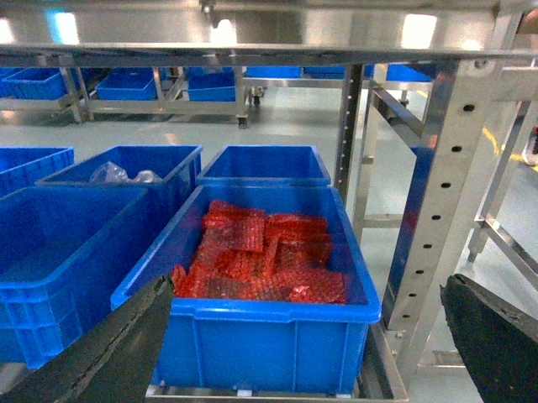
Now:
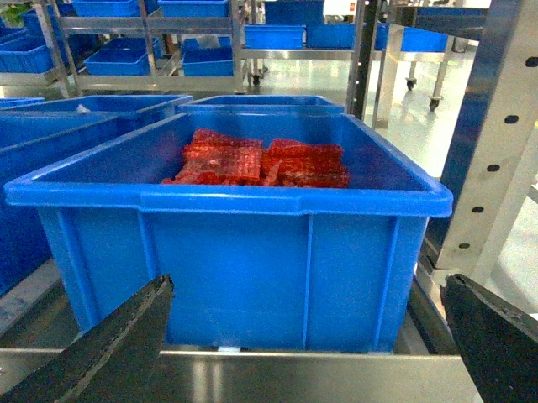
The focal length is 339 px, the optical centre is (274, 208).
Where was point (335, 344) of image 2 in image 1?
[314, 390]
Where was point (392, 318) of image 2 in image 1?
[349, 375]
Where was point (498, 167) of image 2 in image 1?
[422, 272]
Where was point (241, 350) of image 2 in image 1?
[252, 393]
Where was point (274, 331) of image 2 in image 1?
[274, 381]
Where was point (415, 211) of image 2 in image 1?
[358, 320]
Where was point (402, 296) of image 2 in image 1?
[354, 362]
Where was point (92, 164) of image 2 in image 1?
[153, 267]
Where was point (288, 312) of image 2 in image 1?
[283, 371]
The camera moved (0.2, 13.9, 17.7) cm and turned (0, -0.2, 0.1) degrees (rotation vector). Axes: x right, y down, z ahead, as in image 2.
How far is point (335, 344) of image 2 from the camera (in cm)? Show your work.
Same point in image 1: (314, 390)
Lens distortion: small
With the camera's turn undone = (314, 390) rotated by (0, 0.2, -0.1) degrees = (316, 390)
Disparity in y = 390 - 344 = 46 px
Pixels from centre = 390 - 208 = 182 px
Depth = (focal length × move down - pixels from centre × move ahead) / disparity = (339 × 13.9 - 182 × 17.7) / 46 = (4712.1 - 3221.4) / 46 = 1490.7 / 46 = 32.4 cm
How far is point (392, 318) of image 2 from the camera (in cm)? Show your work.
Same point in image 1: (349, 375)
Lens distortion: small
With the camera's turn undone = (349, 375) rotated by (0, 0.2, -0.1) degrees = (351, 375)
Disparity in y = 375 - 318 = 57 px
Pixels from centre = 375 - 208 = 167 px
Depth = (focal length × move down - pixels from centre × move ahead) / disparity = (339 × 13.9 - 167 × 17.7) / 57 = (4712.1 - 2955.9) / 57 = 1756.2 / 57 = 30.8 cm
